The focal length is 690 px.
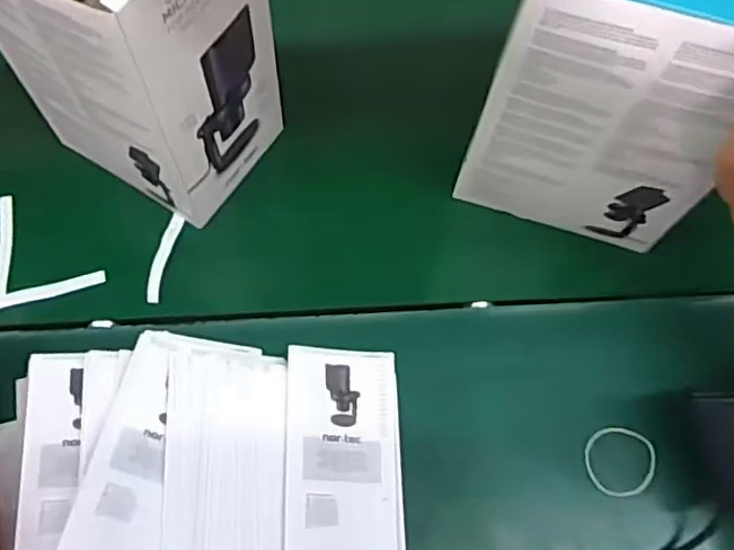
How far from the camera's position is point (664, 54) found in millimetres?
357

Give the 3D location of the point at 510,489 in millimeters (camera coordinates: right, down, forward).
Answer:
(93, 144, 467)

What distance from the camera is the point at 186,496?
428mm

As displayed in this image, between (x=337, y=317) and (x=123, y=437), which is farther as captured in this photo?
(x=337, y=317)

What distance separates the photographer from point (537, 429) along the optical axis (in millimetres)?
482

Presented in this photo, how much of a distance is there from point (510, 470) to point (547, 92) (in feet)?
0.80

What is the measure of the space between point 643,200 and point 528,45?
156 mm

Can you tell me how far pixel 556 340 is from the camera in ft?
1.67

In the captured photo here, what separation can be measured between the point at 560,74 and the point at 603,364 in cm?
21.6

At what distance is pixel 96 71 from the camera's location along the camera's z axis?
391 millimetres

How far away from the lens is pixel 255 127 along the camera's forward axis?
52.9cm

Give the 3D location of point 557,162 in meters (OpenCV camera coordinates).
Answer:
(0.122, -0.073, 0.468)

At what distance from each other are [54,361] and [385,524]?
251mm

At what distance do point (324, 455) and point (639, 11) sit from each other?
30.9cm

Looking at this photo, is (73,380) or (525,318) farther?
(525,318)

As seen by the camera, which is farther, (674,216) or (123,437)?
(674,216)

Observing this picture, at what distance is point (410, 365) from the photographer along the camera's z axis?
0.49 meters

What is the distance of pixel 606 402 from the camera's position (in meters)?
0.49

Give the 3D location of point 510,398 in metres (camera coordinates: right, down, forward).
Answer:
(0.098, 0.087, 0.491)

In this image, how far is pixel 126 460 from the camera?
0.42 meters

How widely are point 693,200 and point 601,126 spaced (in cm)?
9.0
